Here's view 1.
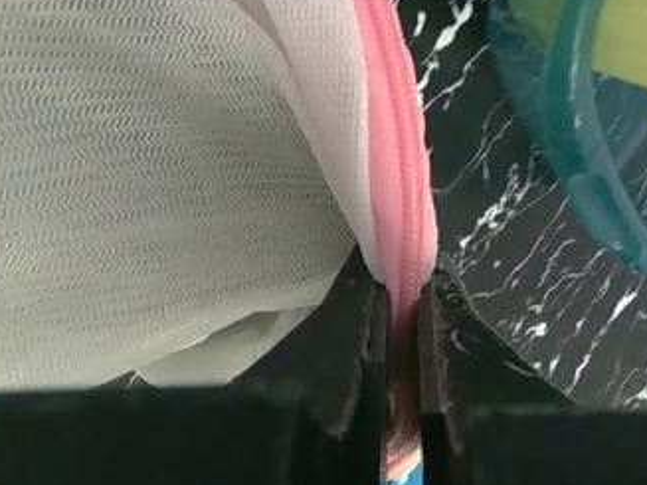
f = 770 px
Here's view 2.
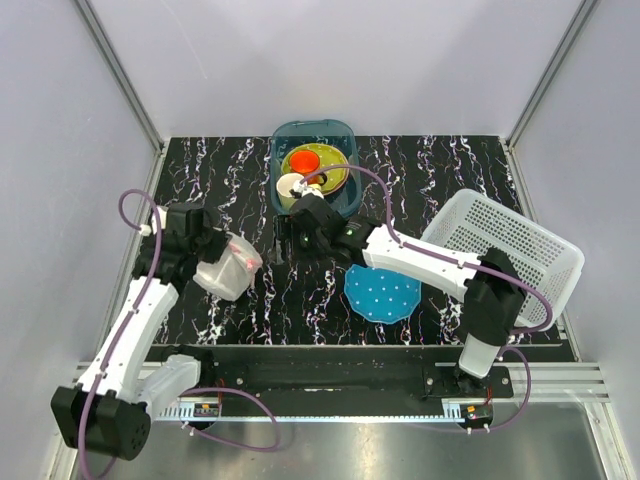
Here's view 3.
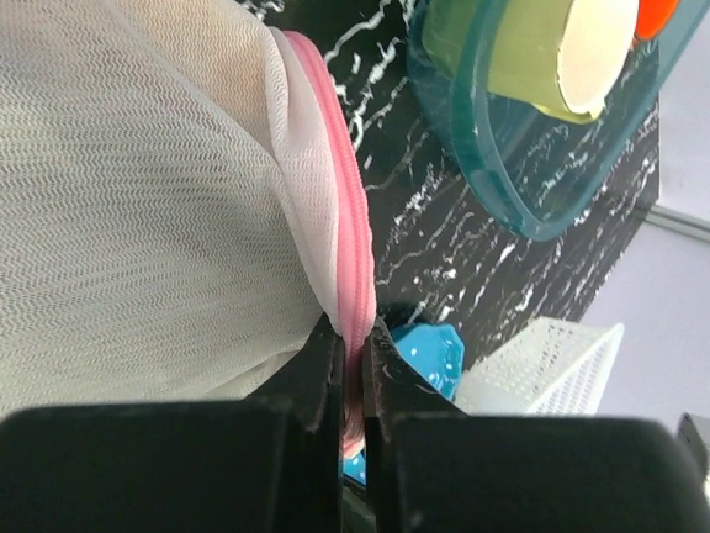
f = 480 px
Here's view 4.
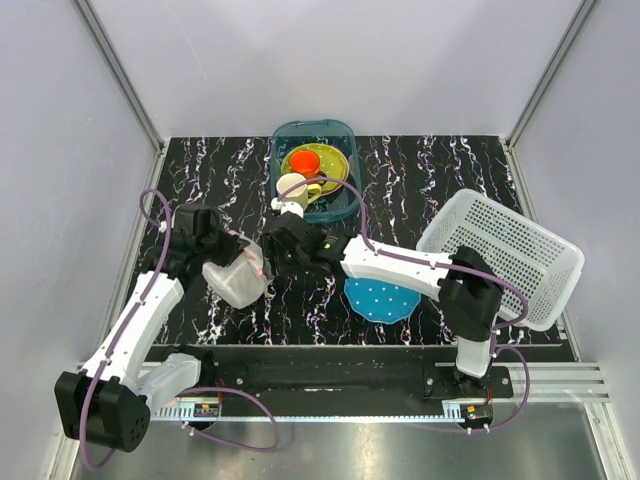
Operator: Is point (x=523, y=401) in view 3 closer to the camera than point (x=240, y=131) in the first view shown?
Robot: No
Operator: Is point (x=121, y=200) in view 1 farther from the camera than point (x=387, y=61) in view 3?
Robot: No
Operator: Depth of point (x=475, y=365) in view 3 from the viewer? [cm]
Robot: Approximately 61.2 cm
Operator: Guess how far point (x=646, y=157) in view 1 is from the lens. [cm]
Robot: Approximately 51.5 cm
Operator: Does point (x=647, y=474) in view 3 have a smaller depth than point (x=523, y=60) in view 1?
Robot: Yes
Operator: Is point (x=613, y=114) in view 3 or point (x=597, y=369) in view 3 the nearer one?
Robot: Point (x=613, y=114) in view 3
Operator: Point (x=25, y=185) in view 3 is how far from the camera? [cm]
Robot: Approximately 13.5 cm
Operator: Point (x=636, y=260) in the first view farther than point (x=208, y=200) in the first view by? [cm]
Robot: Approximately 21.5 cm
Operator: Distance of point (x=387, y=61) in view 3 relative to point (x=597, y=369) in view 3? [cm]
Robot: Approximately 55.5 cm
